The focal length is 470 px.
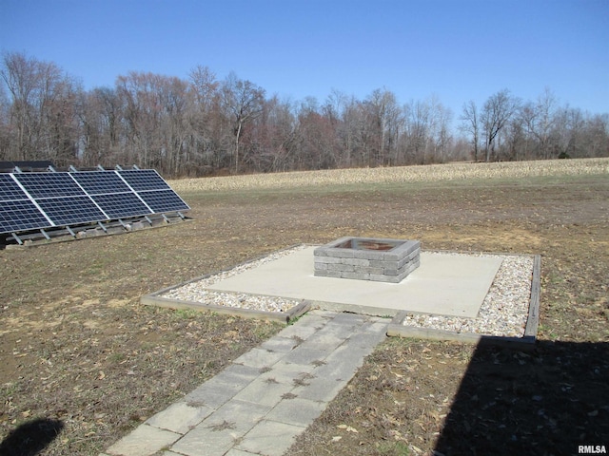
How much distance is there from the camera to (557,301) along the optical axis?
620 centimetres

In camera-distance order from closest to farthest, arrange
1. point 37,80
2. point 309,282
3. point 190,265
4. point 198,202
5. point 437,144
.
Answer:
point 309,282 → point 190,265 → point 198,202 → point 37,80 → point 437,144

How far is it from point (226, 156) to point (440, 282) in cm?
5002

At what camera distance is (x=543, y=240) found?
10641 mm

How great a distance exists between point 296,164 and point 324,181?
90.0 ft

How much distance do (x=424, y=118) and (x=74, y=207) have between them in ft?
210

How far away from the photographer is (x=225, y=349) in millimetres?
4969

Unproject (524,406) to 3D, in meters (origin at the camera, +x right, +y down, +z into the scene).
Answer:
(1.71, 1.39, 3.66)

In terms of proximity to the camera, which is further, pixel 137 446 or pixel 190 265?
pixel 190 265

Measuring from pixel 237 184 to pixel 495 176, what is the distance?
55.2 feet

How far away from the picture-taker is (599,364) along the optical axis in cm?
433

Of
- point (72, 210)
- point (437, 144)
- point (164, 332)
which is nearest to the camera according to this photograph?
point (164, 332)

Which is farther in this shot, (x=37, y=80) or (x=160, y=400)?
(x=37, y=80)

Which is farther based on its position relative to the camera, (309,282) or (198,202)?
(198,202)

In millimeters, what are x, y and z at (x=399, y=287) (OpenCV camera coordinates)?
(1397, 878, 6949)

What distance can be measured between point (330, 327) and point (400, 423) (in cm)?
211

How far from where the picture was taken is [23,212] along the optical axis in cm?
1236

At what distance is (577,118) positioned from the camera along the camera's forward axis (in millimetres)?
72000

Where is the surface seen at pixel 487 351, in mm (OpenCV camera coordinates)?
(1820, 1234, 4680)

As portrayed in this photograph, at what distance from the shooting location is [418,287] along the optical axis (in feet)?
22.8

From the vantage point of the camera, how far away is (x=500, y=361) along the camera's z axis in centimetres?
447

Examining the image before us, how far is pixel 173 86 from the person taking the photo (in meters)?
53.5

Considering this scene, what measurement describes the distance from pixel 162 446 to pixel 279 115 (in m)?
58.8
